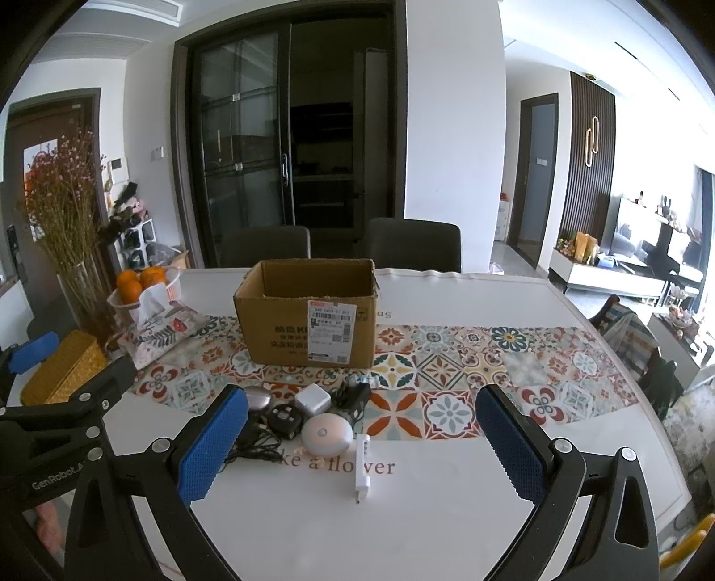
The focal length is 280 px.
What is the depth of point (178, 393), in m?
0.42
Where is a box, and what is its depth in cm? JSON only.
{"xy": [338, 305], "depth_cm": 42.1}
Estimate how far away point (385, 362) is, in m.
0.52
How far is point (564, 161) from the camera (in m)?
1.93
